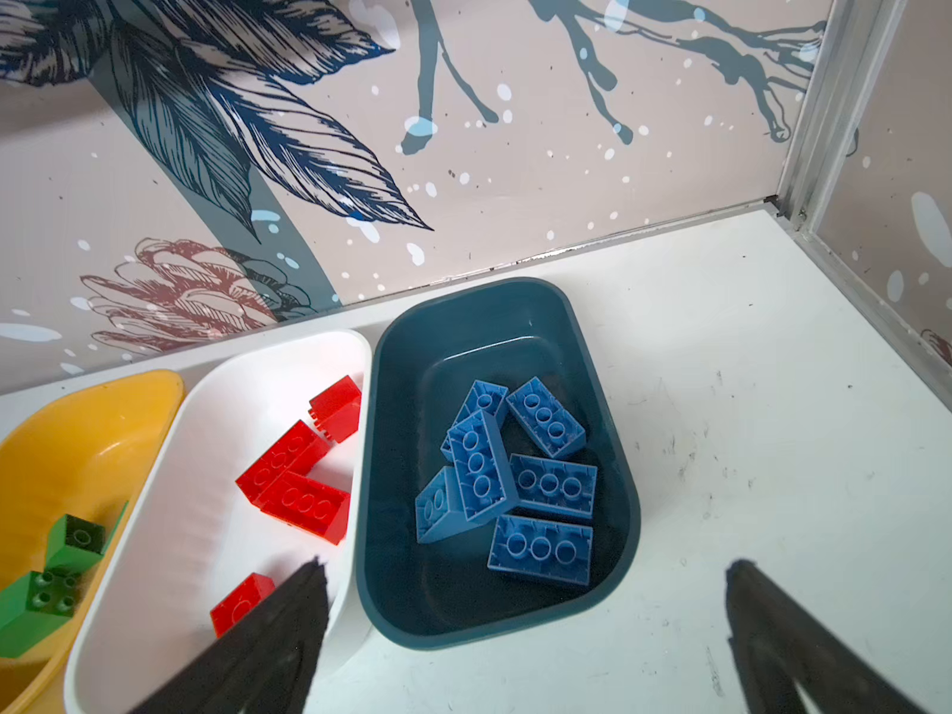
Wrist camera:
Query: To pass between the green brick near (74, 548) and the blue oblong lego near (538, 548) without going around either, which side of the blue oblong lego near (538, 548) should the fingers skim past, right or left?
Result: left
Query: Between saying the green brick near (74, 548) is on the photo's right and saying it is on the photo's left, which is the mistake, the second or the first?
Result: the first
